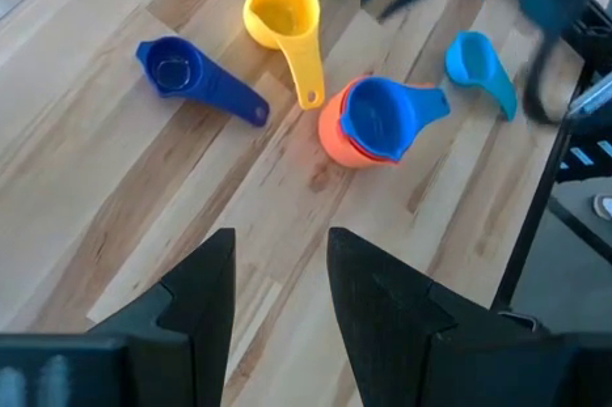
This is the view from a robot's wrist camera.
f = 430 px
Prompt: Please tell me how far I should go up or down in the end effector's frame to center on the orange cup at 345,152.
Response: The gripper's vertical error to the orange cup at 345,152, expressed in its own frame, is 61 mm down.

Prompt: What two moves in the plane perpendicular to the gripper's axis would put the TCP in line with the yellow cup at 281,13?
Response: The sideways and vertical offset from the gripper's axis to the yellow cup at 281,13 is 23 mm right and 63 mm up.

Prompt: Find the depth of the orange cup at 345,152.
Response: Looks like 401 mm.

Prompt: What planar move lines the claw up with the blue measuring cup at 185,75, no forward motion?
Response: Correction is 69 mm left and 9 mm up.

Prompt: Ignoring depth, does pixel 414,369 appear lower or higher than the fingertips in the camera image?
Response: In the camera image, pixel 414,369 appears lower than the fingertips.

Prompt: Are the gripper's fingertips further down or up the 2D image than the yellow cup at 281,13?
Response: In the 2D image, the gripper's fingertips appear further down.

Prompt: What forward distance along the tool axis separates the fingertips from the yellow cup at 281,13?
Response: Something like 369 mm.

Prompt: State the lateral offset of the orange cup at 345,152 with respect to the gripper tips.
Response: 81 mm right to line up with the orange cup at 345,152.

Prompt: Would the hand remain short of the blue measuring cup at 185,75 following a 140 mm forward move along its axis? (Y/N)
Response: Y.

